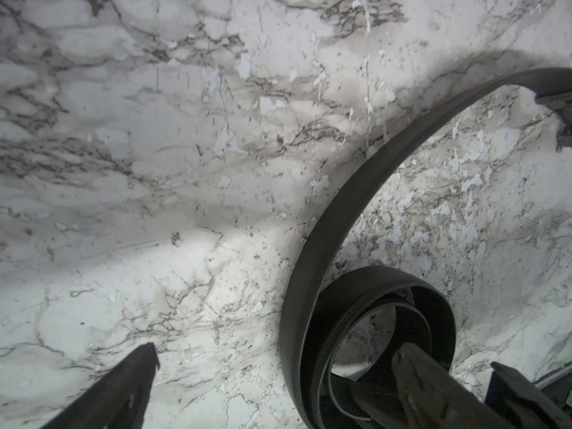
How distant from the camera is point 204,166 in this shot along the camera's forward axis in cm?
14.1

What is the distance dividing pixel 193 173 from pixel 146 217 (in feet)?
0.117

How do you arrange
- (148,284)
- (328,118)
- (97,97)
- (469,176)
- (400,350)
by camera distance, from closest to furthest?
(400,350)
(97,97)
(148,284)
(328,118)
(469,176)

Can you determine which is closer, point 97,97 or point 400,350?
point 400,350

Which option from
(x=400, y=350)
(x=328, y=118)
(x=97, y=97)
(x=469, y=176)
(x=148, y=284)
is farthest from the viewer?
(x=469, y=176)

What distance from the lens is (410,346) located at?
0.087 metres

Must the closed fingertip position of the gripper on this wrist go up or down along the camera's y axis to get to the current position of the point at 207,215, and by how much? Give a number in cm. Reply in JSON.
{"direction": "up", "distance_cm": 5.1}

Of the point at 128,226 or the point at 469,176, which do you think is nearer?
the point at 128,226

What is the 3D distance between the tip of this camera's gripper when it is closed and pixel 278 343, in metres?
0.088

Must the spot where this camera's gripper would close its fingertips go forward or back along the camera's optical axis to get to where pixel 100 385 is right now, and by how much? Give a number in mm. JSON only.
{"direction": "back", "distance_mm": 25}

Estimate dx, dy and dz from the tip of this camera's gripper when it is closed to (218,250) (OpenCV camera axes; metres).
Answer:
(-0.037, -0.031, 0.057)

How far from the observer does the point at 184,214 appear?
0.461 ft

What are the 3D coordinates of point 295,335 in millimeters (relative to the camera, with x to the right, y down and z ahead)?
(5, 70, 149)

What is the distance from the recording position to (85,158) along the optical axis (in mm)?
118

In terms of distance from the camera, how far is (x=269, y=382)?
0.180 metres

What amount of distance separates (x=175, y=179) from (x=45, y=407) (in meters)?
0.142

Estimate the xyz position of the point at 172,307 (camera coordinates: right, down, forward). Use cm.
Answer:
(-7.1, 5.5, 14.5)

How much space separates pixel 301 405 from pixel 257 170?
14.2cm

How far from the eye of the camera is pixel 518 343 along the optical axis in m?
0.306

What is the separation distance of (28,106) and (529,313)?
48.4cm

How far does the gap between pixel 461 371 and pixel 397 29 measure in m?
0.317

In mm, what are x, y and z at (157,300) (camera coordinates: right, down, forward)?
(-79, 49, 141)

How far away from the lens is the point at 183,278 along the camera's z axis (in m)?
0.145

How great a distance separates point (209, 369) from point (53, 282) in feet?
0.346

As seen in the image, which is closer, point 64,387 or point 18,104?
point 18,104

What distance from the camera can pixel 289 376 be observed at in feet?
0.512

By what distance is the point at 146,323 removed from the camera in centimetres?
14.1
